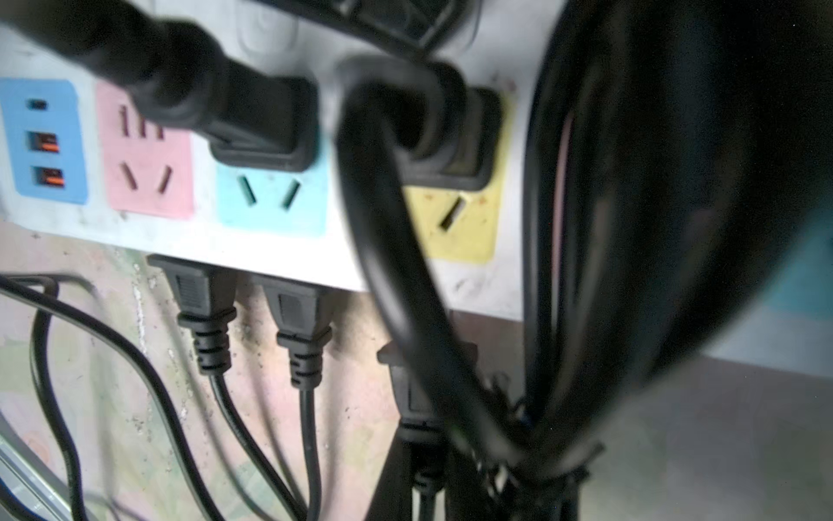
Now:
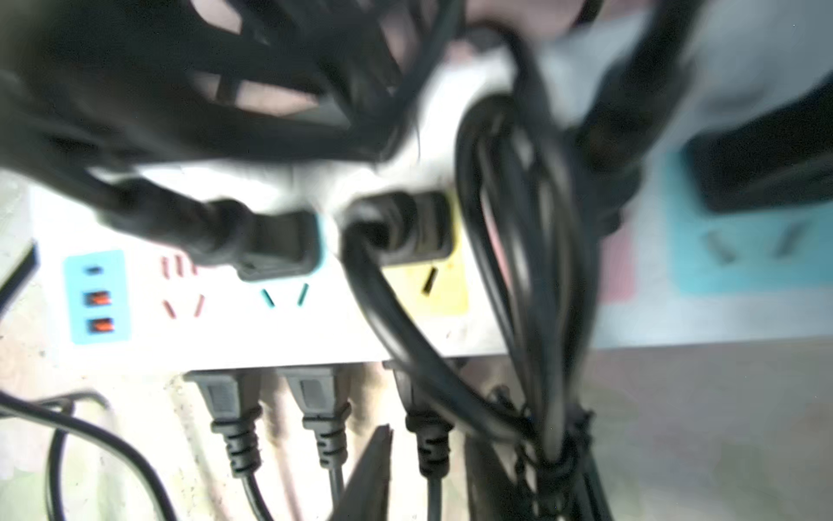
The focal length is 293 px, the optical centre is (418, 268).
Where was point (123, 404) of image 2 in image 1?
[110, 289]
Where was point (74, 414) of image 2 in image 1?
[58, 296]
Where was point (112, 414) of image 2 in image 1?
[99, 297]
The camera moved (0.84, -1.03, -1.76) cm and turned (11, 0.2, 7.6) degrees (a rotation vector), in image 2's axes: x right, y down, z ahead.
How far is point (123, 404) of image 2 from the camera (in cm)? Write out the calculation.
In image 1: (110, 289)
Lens distortion: small, but non-square pixels can throw off triangulation
Depth ~ 15.4 cm
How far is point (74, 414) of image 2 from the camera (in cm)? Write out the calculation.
In image 1: (58, 296)
Lens distortion: small, but non-square pixels can throw off triangulation
Depth ~ 16.2 cm
